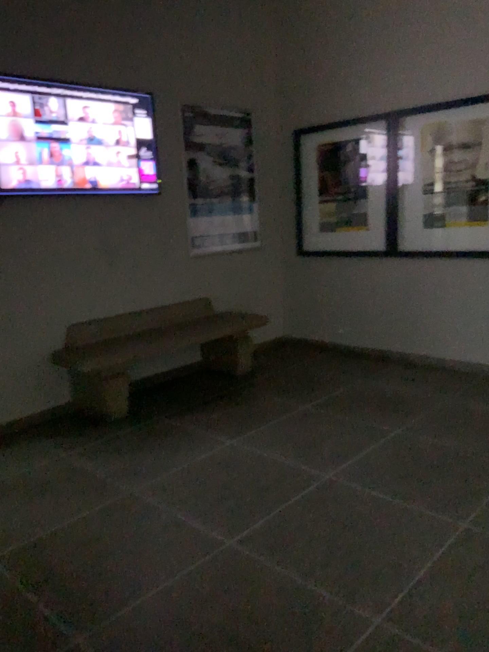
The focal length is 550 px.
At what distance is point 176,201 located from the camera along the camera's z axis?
441 centimetres

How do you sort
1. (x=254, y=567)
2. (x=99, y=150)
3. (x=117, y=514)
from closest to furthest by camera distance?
1. (x=254, y=567)
2. (x=117, y=514)
3. (x=99, y=150)

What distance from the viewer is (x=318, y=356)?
15.7 ft

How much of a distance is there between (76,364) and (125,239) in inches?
42.8

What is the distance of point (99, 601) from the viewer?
1.92 meters

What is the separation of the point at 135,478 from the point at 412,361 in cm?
262

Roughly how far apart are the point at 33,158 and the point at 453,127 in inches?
115

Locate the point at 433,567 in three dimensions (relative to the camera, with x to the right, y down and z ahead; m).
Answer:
(0.69, 0.91, 1.99)

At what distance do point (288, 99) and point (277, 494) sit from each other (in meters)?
3.57

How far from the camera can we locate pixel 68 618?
6.04ft

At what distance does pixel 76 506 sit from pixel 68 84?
8.73ft

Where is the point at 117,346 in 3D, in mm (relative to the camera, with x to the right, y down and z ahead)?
(-862, 188, 3736)

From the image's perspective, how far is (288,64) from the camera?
4.76m

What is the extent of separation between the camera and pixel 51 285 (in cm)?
369

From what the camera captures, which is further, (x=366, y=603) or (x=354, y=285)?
(x=354, y=285)

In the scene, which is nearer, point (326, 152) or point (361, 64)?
point (361, 64)

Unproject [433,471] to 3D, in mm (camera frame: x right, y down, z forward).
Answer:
(927, 745, 2678)

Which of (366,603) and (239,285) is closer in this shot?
(366,603)

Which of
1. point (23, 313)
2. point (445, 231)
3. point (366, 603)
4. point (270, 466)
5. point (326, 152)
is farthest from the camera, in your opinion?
point (326, 152)

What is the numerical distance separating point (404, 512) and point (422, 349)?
7.57ft

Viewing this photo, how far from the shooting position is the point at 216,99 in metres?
4.59

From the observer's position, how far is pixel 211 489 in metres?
2.65

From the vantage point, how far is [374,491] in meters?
2.54
